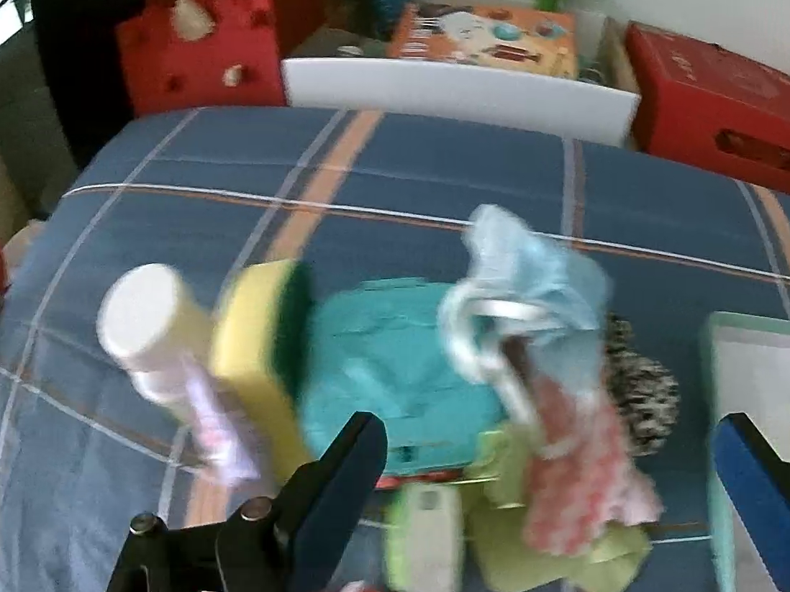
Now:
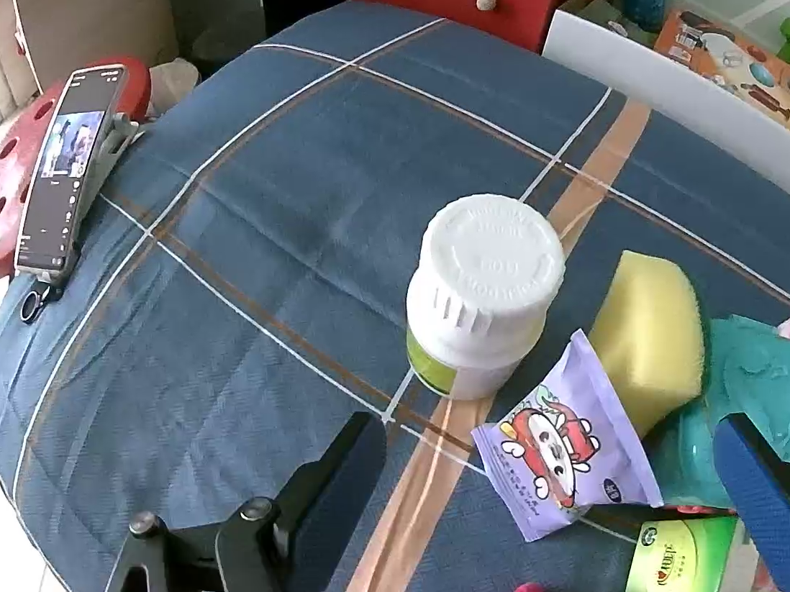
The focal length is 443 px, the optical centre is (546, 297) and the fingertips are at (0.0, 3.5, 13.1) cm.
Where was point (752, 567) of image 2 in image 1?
[448, 533]
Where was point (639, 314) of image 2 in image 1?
[227, 320]
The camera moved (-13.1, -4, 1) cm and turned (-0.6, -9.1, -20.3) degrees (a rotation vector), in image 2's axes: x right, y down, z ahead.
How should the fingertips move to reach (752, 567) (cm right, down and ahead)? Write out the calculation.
Match in image 1: (448, 533)
Lens distortion: too large to triangulate
Estimated depth ≈ 14.9 cm
Right of the camera ≈ 8.8 cm
Down from the camera ≈ 11.6 cm
Offset = (right, down, depth) − fingertips = (8.8, 11.6, 14.9) − (0.0, 3.5, 13.1) = (8.8, 8.1, 1.8) cm
Between the fingers? no
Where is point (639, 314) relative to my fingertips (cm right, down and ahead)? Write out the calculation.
Match in image 1: (227, 320)
Lens distortion: too large to triangulate
Estimated depth ≈ 15.2 cm
Right of the camera = (x − centre x) × depth / focal length = (639 − 546) × 15.2 / 443 = 3.2 cm
Down from the camera = (y − centre y) × depth / focal length = (314 − 297) × 15.2 / 443 = 0.6 cm
Offset = (right, down, depth) − fingertips = (3.2, 0.6, 15.2) − (0.0, 3.5, 13.1) = (3.2, -2.9, 2.1) cm
Between the fingers? no
